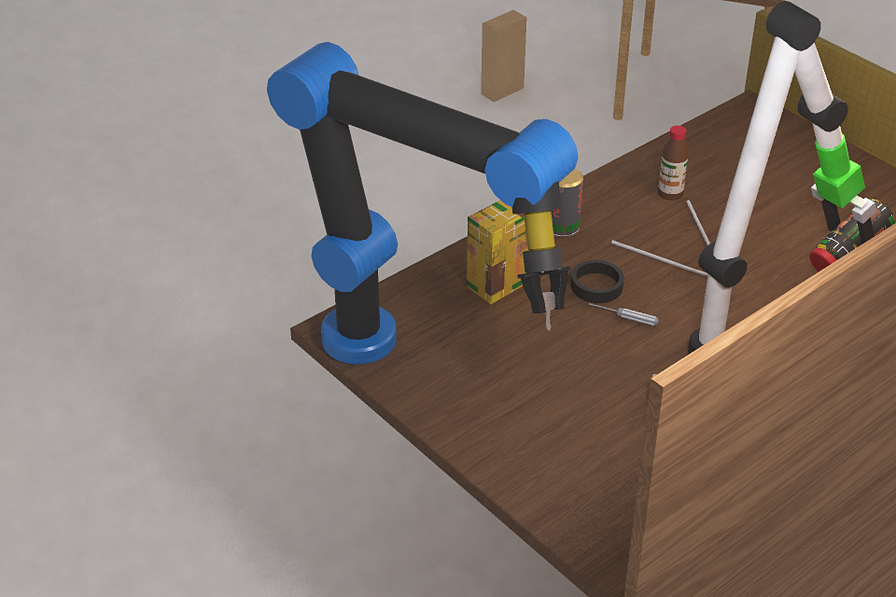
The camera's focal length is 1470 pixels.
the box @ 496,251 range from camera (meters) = 2.50
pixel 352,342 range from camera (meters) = 2.44
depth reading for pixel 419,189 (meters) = 3.99
